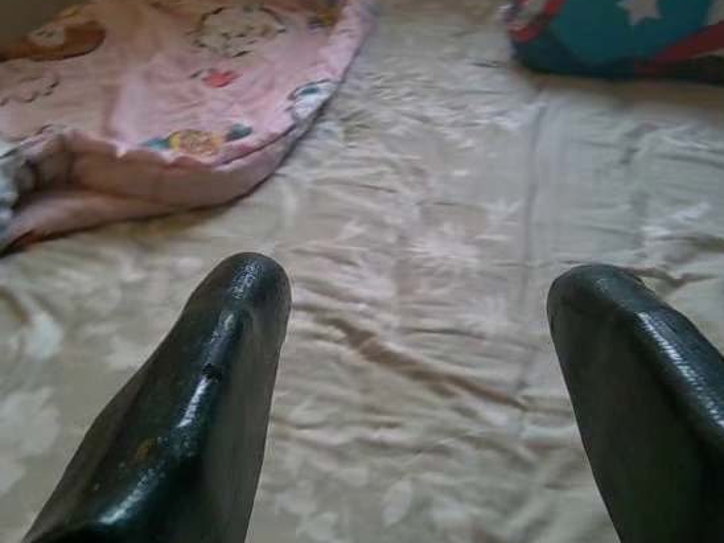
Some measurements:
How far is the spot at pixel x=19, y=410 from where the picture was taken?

17.6 in

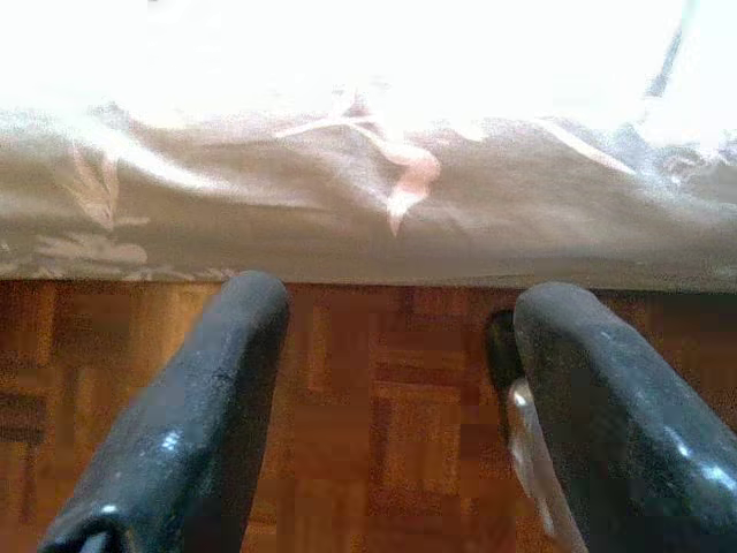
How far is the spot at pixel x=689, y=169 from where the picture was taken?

8.4 in

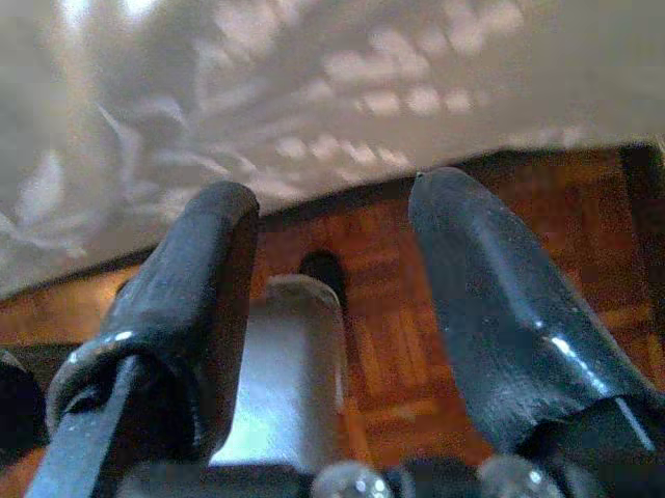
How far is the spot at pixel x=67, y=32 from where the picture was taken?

4.9 in

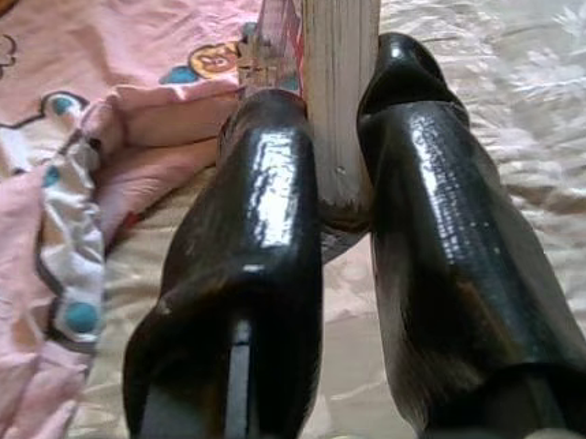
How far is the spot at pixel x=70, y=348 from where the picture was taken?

17.8 in

